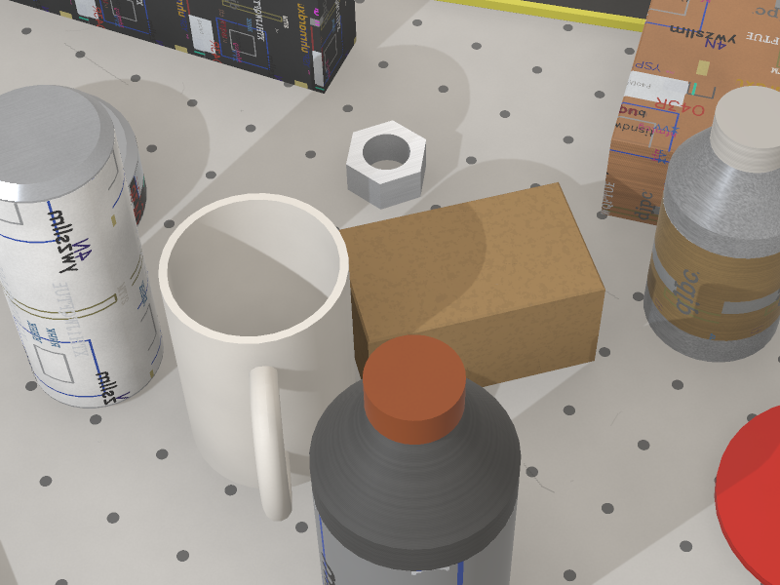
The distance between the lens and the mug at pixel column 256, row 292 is sixty centimetres.
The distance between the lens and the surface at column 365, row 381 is forty-six centimetres.
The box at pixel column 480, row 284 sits fifty-nine centimetres from the camera.
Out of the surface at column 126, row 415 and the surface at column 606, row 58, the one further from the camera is the surface at column 606, row 58.
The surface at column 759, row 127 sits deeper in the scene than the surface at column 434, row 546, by eight centimetres.
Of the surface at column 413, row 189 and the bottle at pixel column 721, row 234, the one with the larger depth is the surface at column 413, row 189.
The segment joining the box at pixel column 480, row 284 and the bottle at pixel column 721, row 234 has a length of nine centimetres.
